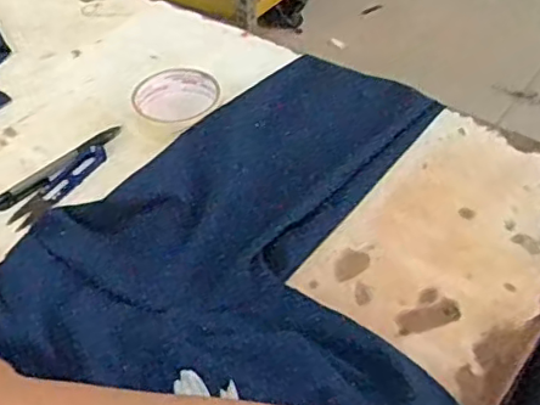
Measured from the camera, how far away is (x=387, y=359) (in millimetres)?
442

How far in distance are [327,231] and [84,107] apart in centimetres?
27.4

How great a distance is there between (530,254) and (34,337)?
1.155 feet

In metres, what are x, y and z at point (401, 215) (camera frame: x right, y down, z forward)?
(0.099, 0.009, 0.548)

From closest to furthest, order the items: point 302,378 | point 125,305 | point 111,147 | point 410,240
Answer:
point 302,378
point 125,305
point 410,240
point 111,147

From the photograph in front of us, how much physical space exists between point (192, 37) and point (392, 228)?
32.8cm

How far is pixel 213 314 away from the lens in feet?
1.535

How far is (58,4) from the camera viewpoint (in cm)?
78.8

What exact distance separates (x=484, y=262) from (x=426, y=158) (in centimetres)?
10.7

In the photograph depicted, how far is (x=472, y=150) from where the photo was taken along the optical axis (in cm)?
60.0

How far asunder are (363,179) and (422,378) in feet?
0.565

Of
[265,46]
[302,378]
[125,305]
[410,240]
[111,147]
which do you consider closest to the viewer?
[302,378]

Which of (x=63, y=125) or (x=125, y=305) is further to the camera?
(x=63, y=125)

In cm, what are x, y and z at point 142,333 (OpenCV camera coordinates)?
(-8.4, 8.6, 45.7)

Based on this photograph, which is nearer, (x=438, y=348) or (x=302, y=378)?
(x=302, y=378)

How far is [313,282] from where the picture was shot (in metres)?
0.512

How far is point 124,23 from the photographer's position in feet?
2.481

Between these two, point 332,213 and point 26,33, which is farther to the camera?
point 26,33

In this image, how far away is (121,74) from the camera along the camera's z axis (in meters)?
0.684

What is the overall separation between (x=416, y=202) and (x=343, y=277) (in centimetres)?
9.1

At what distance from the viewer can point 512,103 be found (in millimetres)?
1849

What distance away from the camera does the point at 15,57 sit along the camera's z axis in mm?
714

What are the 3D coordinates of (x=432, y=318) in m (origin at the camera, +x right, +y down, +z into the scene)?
(0.108, 0.077, 0.494)
